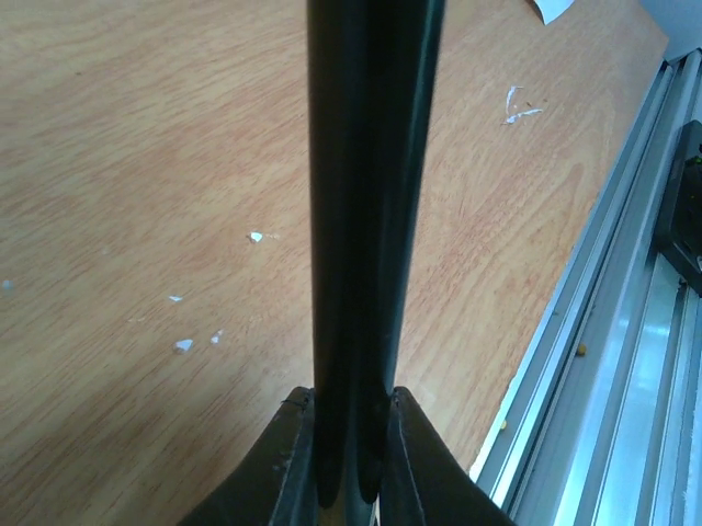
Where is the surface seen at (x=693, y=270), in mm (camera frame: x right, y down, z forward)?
(222, 7, 272)

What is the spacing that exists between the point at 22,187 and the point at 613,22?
0.504 m

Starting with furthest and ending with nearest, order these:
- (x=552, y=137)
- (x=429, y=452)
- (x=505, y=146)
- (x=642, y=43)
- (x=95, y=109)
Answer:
(x=642, y=43) > (x=552, y=137) > (x=505, y=146) > (x=95, y=109) > (x=429, y=452)

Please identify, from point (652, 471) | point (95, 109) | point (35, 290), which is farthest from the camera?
point (652, 471)

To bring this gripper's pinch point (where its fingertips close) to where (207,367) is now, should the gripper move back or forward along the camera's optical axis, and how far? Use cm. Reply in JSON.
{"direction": "forward", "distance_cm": 2.9}

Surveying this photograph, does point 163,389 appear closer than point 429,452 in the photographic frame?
No

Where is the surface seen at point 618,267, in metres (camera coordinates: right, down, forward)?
(0.165, 0.005, 0.259)

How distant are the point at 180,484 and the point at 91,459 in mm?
22

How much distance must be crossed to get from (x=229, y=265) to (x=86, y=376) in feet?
0.164

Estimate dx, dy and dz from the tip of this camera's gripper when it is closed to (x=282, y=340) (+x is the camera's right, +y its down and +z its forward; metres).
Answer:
(-0.021, -0.008, 0.042)

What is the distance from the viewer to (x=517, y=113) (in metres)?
0.261

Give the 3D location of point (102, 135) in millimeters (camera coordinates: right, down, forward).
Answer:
(-77, -39, 135)

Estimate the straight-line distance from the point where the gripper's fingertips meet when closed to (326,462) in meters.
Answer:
0.025

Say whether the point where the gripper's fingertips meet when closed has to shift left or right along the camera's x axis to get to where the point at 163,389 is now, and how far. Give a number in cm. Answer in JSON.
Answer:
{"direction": "left", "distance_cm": 5.1}

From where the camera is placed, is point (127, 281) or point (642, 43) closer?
point (127, 281)

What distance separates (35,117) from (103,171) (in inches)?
0.96

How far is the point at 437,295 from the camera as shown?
0.577 ft

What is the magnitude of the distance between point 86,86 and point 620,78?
0.405 m

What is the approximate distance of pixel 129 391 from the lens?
0.113m

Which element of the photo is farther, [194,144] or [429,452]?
[194,144]

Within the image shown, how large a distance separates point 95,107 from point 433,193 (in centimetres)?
13.6

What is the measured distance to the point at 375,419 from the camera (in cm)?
7.3

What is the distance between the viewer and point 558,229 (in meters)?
0.235

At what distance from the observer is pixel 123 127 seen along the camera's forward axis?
0.456 feet

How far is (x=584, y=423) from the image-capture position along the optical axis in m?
0.189

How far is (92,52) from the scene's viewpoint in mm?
144

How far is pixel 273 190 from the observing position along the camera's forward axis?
15.7cm
